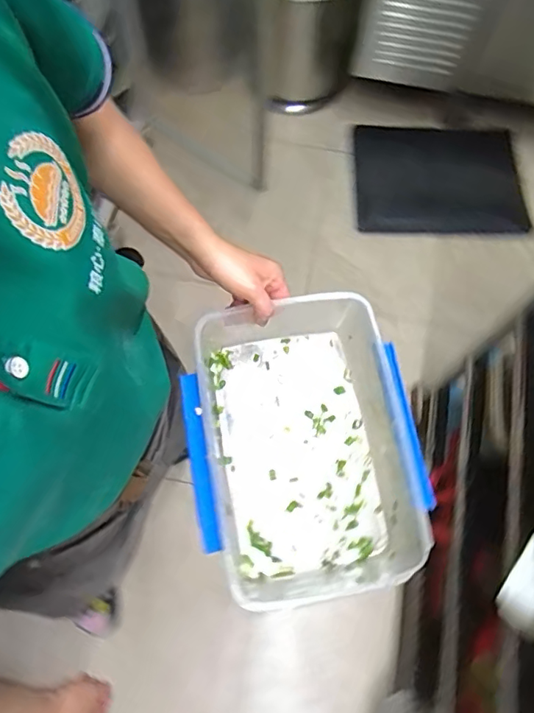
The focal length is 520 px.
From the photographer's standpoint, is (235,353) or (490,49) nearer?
(235,353)

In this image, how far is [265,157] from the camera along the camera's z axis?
6.127ft

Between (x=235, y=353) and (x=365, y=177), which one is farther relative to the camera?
(x=365, y=177)

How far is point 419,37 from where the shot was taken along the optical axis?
1.551 m

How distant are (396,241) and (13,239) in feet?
5.232

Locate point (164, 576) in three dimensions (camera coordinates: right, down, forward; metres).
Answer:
(-0.261, 0.559, 1.321)

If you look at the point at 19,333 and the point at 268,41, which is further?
the point at 268,41

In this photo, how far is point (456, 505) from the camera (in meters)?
1.031

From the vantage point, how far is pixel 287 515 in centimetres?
60.0

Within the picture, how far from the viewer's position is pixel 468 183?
5.791ft

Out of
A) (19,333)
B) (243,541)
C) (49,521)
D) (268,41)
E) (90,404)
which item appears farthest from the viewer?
(268,41)

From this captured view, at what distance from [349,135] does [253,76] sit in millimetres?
386

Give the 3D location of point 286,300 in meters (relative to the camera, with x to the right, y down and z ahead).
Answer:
(0.021, -0.061, 0.572)

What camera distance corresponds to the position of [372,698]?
3.903 feet

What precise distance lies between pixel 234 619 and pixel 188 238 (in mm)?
1103

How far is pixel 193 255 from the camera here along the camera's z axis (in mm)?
537

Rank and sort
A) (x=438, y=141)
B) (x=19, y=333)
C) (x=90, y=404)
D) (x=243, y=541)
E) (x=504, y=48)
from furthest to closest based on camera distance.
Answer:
(x=438, y=141) → (x=504, y=48) → (x=243, y=541) → (x=90, y=404) → (x=19, y=333)

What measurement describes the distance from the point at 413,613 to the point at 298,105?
1.681m

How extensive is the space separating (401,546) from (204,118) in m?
1.637

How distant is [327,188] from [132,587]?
1.380 m

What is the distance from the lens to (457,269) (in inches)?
64.45

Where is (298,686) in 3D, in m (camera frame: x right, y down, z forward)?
(0.075, 0.787, 1.240)

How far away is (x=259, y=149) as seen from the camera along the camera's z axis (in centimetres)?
177.6
